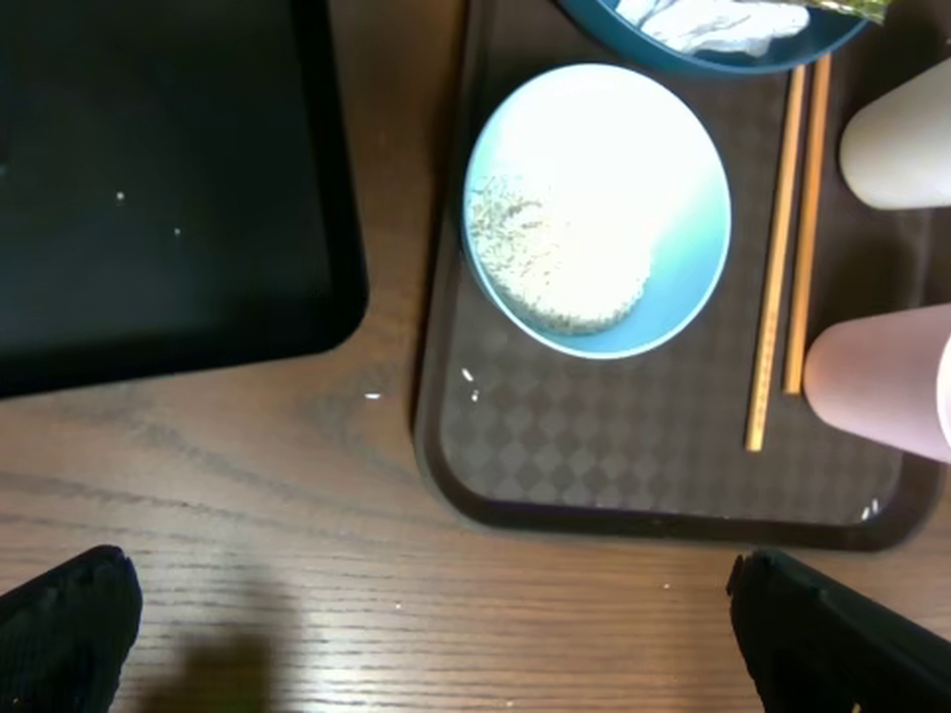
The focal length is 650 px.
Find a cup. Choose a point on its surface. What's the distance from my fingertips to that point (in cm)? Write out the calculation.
Where the fingertips would meet: at (426, 585), depth ~ 9.5 cm
Cup: at (936, 377), depth ~ 25.5 cm
Ahead = object depth - fingertip depth = 25.5 - 9.5 = 16.0 cm
Right of the fingertips ~ 20.2 cm
Down from the fingertips ~ -2.6 cm
Total distance = sqrt(ahead**2 + right**2 + down**2) = sqrt(16.0**2 + 20.2**2 + (-2.6)**2) = 25.9 cm
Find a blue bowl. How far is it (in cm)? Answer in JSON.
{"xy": [831, 30], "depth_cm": 28.6}
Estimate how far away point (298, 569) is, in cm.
28.5
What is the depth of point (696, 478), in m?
0.33
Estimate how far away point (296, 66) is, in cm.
27.5
